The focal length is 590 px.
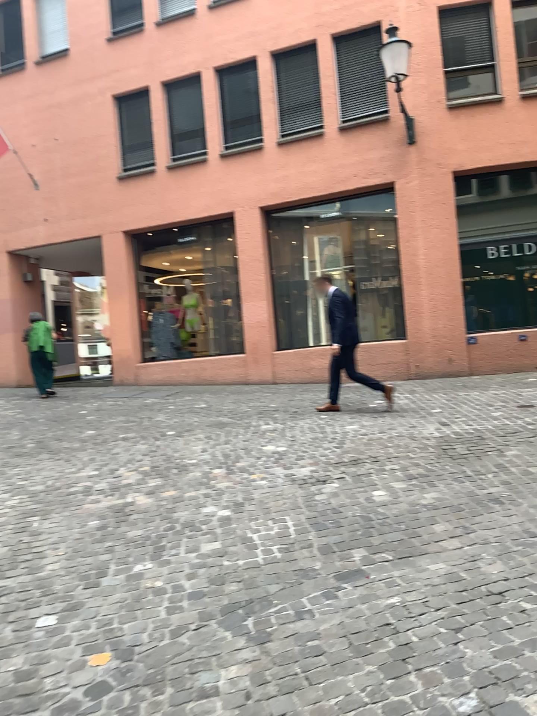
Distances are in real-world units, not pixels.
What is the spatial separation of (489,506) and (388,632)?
155cm

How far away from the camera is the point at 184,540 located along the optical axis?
3578 mm

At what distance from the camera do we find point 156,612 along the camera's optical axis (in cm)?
279

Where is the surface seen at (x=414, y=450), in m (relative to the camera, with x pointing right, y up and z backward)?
(1.23, -0.84, -4.98)

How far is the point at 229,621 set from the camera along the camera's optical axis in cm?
266

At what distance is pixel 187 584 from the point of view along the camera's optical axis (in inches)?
120

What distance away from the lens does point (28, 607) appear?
2.94 m

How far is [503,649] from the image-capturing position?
6.98 ft

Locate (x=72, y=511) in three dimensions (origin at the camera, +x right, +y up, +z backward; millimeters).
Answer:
(-1377, -1144, -4199)

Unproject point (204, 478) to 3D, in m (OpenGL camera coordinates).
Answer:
(-0.51, -1.03, -4.77)

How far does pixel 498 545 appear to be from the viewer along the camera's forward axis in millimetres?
3062

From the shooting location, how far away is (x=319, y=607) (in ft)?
8.80

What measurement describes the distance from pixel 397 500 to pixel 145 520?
167 centimetres

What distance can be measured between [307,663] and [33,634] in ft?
4.23

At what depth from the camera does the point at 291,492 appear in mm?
4277
